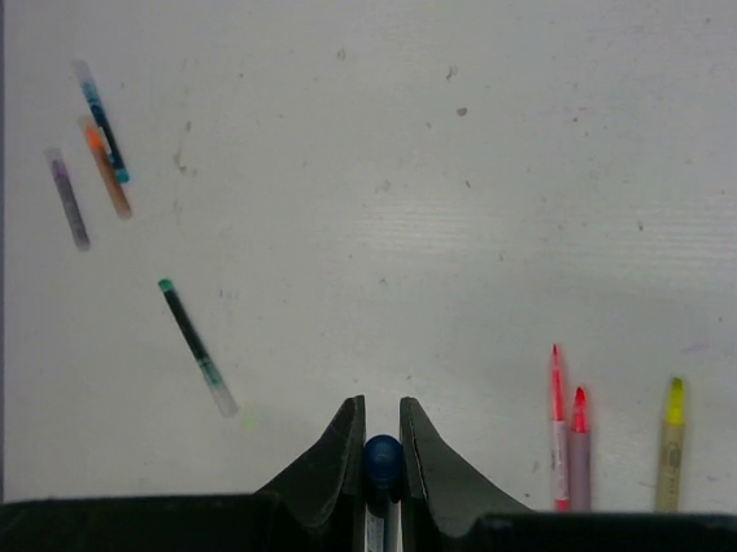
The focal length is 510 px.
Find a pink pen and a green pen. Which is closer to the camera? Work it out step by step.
Pink pen: at (557, 389), depth ≈ 30.8 cm
Green pen: at (223, 398), depth ≈ 44.3 cm
Compare the depths: 30.8 < 44.3
Closer to the camera: pink pen
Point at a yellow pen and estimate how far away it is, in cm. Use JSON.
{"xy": [667, 496], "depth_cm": 28.0}
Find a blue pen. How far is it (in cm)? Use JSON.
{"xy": [82, 69], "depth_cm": 51.3}
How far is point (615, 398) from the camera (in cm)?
29.6
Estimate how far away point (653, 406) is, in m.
0.287
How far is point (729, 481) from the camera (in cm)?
27.2
